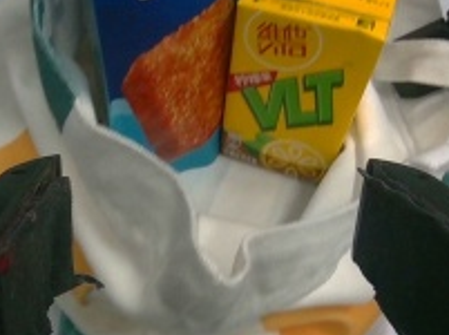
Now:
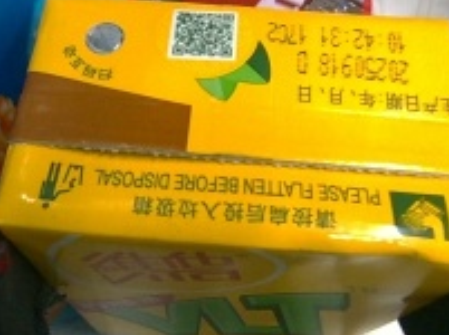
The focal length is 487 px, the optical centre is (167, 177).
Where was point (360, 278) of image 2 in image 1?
[366, 38]
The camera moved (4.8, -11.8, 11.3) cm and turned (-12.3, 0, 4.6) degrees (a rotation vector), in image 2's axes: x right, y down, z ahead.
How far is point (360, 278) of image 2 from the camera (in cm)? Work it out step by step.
In image 1: (366, 38)
Lens distortion: small
Without the rotation = (366, 38) rotated by (12.3, 0, -4.6) degrees = (368, -102)
Parallax in y = -102 - 278 = -380 px
Pixels from centre = -102 - 177 = -279 px
Depth = (focal length · move down - pixels from centre · move ahead) / parallax = (487 · (-11.8) - (-279) · 11.3) / (-380) = (-5746.6 - (-3152.7)) / (-380) = -2593.9 / (-380) = 6.8 cm
